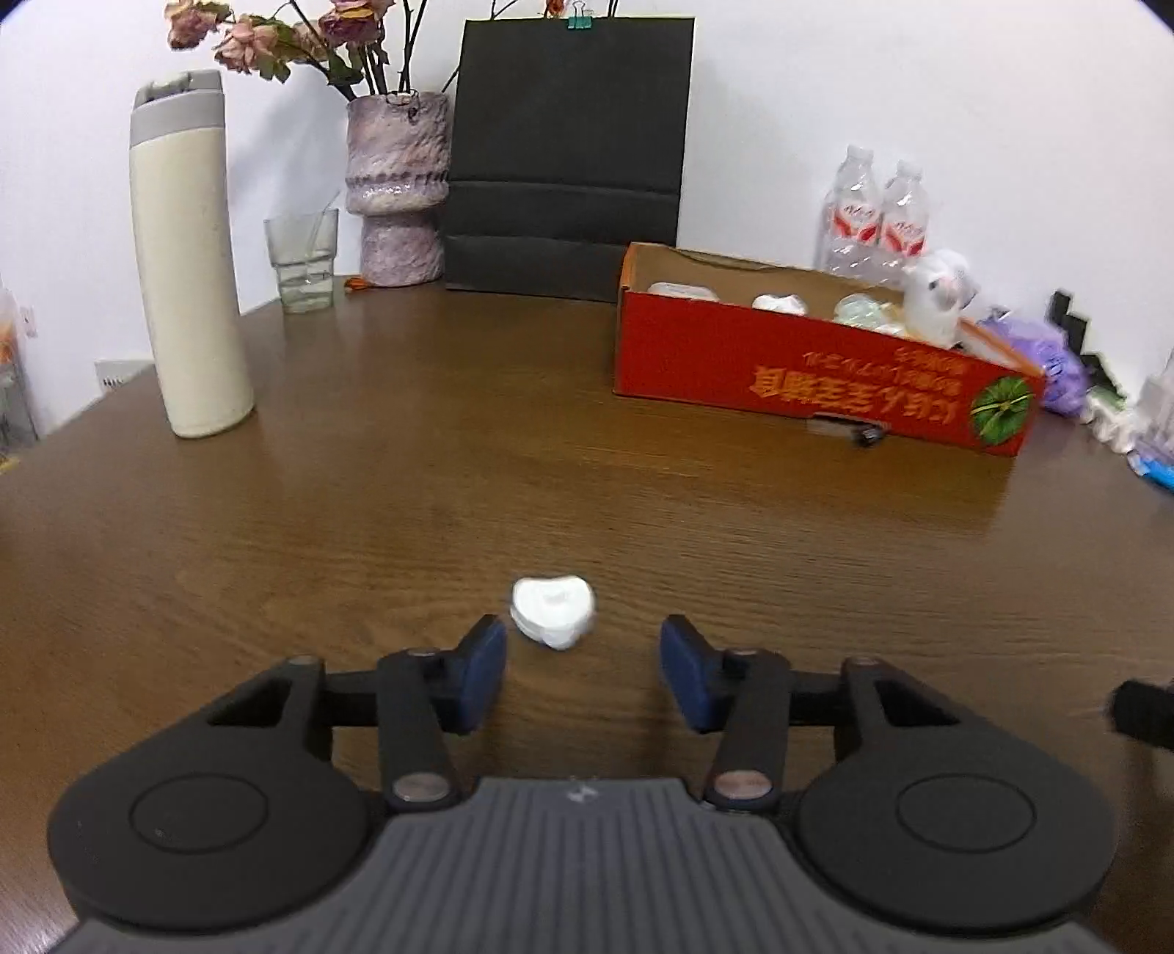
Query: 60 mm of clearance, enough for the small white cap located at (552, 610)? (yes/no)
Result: yes
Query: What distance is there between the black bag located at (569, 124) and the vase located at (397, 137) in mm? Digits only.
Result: 187
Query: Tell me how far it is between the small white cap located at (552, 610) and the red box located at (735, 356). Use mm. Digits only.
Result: 212
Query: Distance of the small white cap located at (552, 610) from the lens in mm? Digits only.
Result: 176
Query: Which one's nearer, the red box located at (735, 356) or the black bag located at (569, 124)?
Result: red box
